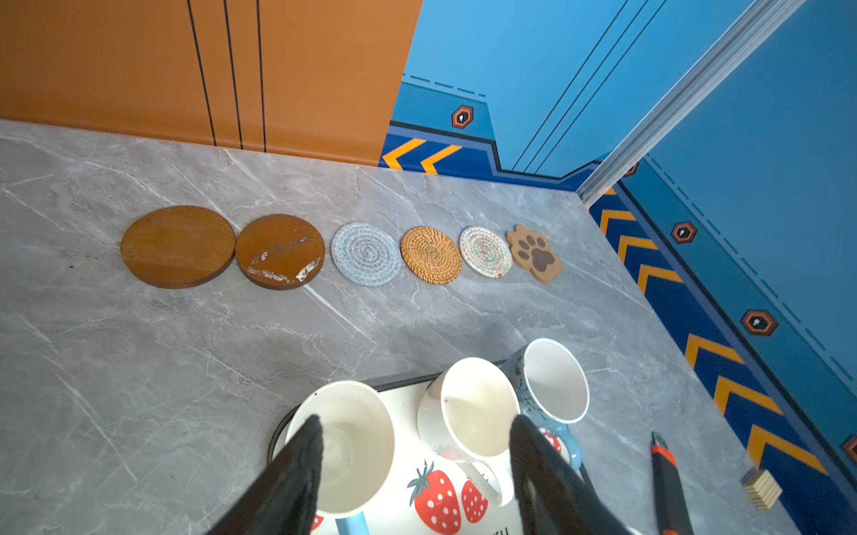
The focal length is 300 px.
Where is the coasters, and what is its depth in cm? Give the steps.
Position in the image: (431, 254)
Opposite edges: (407, 231), (455, 278)
Span in the image = √((455 - 407)² + (278 - 231)²) = 67 px
True span ≈ 10.7 cm
Depth = focal length × true span / span in the image = 300 × 10.7 / 67 = 47.9 cm
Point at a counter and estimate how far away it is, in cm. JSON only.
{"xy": [185, 370], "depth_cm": 30.2}
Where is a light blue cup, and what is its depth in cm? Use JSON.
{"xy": [353, 445], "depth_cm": 30.0}
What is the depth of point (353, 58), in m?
0.442
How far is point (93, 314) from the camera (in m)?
0.301
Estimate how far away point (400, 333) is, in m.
0.405
